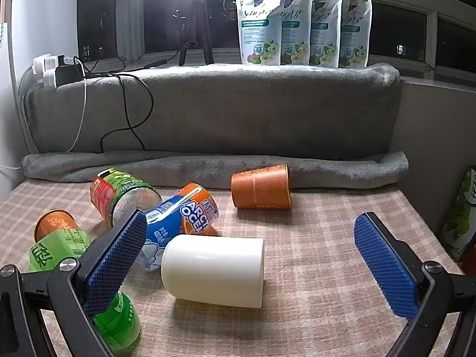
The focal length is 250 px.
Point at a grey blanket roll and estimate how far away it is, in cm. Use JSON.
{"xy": [165, 169], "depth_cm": 42.5}
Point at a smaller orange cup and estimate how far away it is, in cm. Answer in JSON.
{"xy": [259, 188], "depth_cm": 35.2}
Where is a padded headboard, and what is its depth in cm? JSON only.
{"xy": [217, 109], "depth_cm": 43.0}
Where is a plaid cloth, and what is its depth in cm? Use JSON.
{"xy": [325, 327], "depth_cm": 18.8}
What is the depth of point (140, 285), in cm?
23.8
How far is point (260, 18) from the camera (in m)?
0.479
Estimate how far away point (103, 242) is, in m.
0.077
